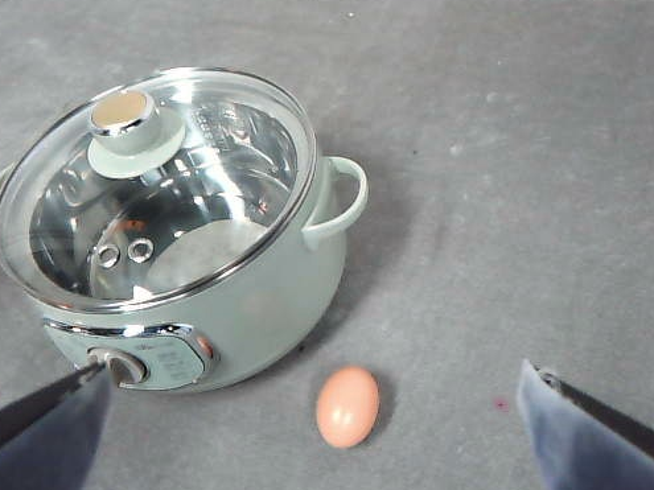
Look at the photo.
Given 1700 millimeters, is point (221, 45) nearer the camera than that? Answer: Yes.
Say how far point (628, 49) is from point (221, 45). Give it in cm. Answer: Going straight from point (628, 49) to point (221, 45) covers 47.7 centimeters.
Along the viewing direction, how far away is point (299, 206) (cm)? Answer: Point (299, 206) appears at a camera distance of 39.5 centimeters.
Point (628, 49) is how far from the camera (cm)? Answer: The range from the camera to point (628, 49) is 62.7 centimeters.
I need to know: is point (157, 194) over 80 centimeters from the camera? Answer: No.
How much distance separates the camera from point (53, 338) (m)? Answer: The distance between the lens and point (53, 338) is 0.411 meters.
